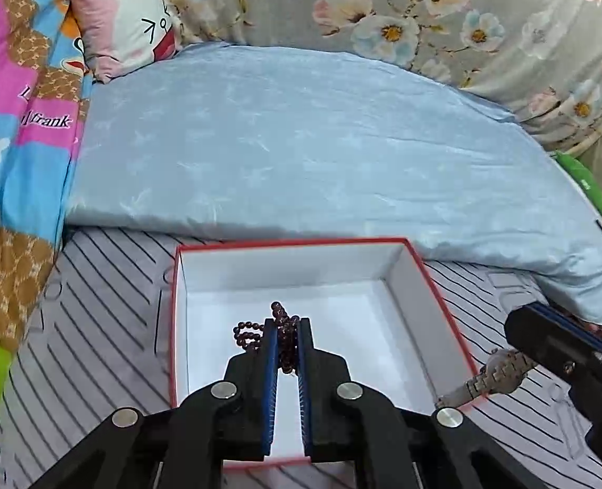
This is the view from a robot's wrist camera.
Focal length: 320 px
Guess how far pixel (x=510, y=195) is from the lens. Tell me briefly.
21 inches or so.
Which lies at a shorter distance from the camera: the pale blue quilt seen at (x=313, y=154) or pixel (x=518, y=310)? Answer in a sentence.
Pretty sure it's pixel (x=518, y=310).
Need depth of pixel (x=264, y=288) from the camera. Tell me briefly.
About 13 inches from the camera.
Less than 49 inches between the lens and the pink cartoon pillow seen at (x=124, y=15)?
Yes.
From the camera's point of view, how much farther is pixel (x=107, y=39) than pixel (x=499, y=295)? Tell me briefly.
Close to 7 inches.
